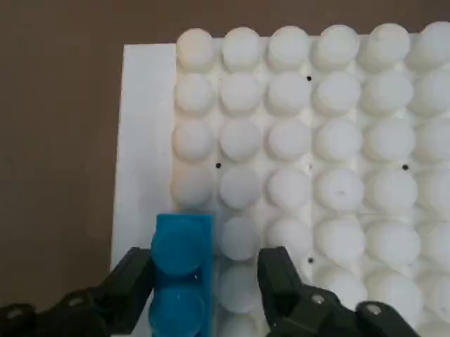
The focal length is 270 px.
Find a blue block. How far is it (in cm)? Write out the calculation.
Pixel: (181, 242)
Edges: (156, 275), (211, 276)
Apparent span = sqrt((211 - 156)^2 + (276 - 275)^2) = 55 px
Physical span ≈ 2.7 cm
Depth = focal length * physical span / apparent span = 270 * 2.7 / 55 = 13.3 cm
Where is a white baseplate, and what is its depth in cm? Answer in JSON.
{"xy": [355, 201], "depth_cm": 16.4}
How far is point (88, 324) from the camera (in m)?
0.09
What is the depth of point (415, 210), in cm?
17.2
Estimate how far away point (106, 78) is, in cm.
21.5
